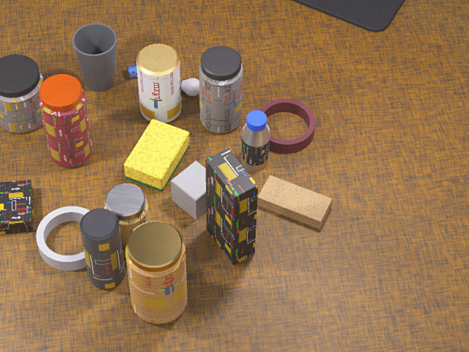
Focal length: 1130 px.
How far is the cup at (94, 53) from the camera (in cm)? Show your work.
Actual size ≈ 11.0 cm
Endpoints: (94, 23), (94, 91)
Size in the image = 91 − 23 = 68 px
Depth = focal length × actual size ÷ size in the image = 1130 × 11.0 ÷ 68 = 182.8 cm
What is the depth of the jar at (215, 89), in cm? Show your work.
Actual size ≈ 6.5 cm
Endpoints: (199, 89), (242, 89)
Size in the image = 242 − 199 = 43 px
Depth = focal length × actual size ÷ size in the image = 1130 × 6.5 ÷ 43 = 170.8 cm
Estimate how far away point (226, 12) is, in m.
1.944
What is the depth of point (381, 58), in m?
1.885
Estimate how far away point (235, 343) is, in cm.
156.7
